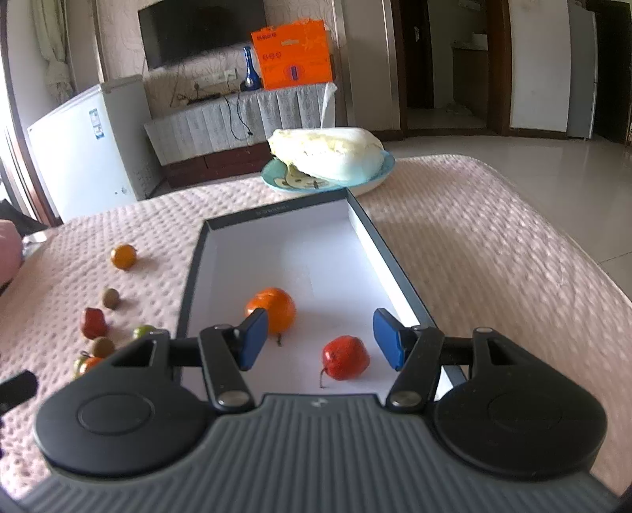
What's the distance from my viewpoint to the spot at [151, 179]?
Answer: 1.76 m.
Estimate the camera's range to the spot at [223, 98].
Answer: 1.57 m.
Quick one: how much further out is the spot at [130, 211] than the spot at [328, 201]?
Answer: 0.15 m.
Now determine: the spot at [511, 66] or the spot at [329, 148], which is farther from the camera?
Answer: The spot at [511, 66].
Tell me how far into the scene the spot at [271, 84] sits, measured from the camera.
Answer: 1.50 m.
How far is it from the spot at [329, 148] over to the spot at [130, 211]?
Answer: 0.41 m.
